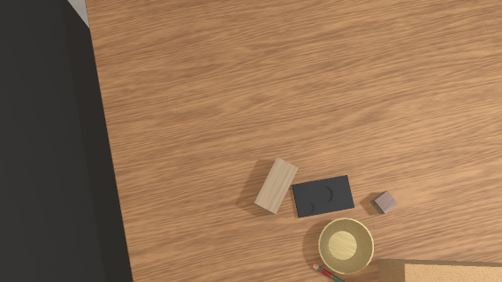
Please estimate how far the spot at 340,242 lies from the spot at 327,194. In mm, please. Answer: 106 mm.
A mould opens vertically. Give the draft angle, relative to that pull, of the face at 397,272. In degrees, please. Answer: 0 deg.
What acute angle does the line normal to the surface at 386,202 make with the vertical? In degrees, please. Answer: 0 deg.
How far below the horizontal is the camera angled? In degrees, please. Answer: 77 deg.
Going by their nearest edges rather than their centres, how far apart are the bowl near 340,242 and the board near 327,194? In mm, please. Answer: 25 mm.
